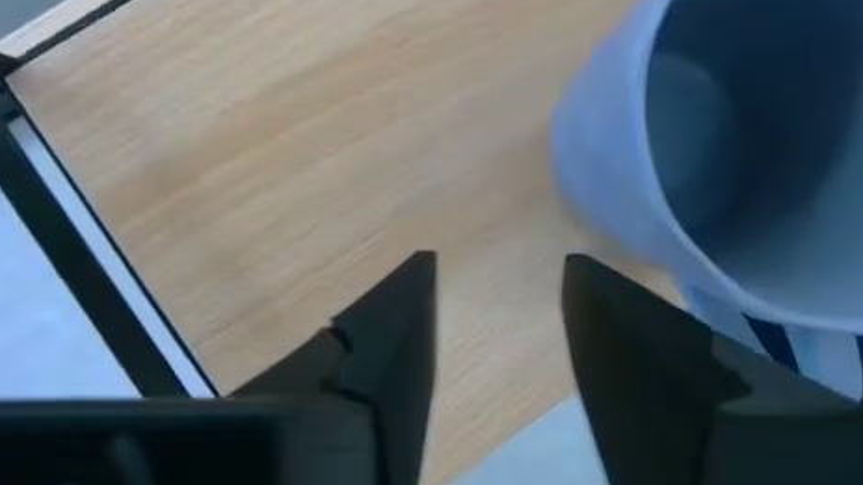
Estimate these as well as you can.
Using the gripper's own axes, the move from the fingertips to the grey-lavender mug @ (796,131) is 3 inches to the right, 0 inches up and 3 inches forward.
